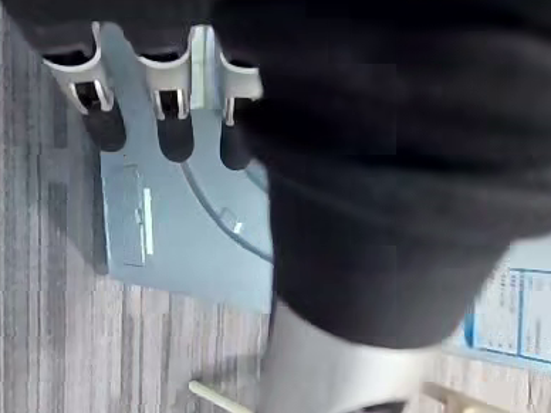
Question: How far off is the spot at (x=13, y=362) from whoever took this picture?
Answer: Roughly 0.565 m from the viewpoint.

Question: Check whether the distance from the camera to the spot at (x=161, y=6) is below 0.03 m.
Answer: nope

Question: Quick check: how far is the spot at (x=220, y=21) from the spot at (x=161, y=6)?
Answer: It comes to 0.014 m.

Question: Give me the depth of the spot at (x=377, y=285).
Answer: The depth is 0.067 m.

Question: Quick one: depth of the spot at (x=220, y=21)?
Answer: I'd estimate 0.063 m.

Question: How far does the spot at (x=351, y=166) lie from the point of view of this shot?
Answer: I'd say 0.060 m.

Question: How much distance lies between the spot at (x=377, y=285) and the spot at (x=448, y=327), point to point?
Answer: About 0.016 m, straight-line.

